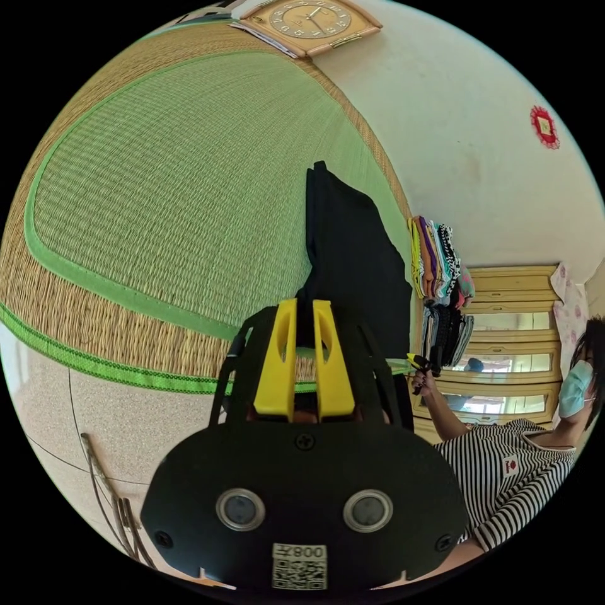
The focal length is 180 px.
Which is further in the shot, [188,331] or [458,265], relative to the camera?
[458,265]

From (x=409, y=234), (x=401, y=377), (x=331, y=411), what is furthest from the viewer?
(x=409, y=234)

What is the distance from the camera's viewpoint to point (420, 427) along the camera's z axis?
1.403 meters

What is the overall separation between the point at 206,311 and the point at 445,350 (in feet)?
5.120

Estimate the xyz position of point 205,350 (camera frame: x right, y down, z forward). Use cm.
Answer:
(-9.8, 4.2, 15.3)

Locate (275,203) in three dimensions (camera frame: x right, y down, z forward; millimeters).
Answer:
(-42, -145, 221)

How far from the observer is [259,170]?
0.197 metres

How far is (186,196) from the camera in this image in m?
0.134

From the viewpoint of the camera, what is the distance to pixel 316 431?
0.162 feet

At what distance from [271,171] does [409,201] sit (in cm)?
126.3

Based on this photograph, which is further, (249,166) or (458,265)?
(458,265)

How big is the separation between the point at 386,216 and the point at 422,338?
3.552 ft

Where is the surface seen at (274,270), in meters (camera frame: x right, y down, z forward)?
(-0.040, -0.048, 0.219)

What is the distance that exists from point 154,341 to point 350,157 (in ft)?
2.008

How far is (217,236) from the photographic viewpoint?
0.163 meters

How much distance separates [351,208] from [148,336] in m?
0.415

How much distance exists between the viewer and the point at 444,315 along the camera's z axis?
1.204 metres

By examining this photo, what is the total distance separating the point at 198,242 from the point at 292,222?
0.467 ft

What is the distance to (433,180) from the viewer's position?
29.87 inches

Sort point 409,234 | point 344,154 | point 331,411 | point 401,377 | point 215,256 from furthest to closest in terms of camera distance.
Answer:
1. point 409,234
2. point 401,377
3. point 344,154
4. point 215,256
5. point 331,411

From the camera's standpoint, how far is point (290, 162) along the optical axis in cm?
23.9

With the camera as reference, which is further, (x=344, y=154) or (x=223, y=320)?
(x=344, y=154)

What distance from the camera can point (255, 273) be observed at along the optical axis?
0.653 ft
